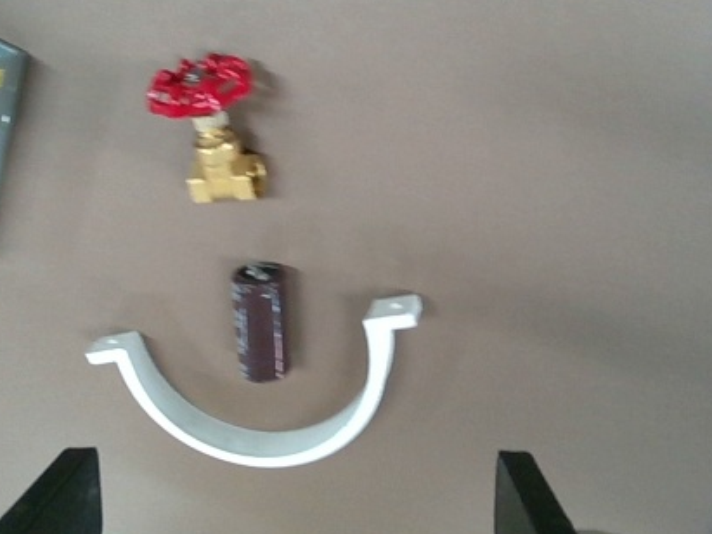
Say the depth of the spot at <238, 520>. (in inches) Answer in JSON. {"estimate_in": 18.2}
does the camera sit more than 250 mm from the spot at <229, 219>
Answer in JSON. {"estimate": true}
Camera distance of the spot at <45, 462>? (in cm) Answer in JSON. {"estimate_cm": 47.2}
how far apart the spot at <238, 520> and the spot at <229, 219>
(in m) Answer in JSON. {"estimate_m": 0.218}
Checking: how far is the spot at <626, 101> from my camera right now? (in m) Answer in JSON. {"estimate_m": 0.315}
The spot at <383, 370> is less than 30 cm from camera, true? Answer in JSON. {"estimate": false}
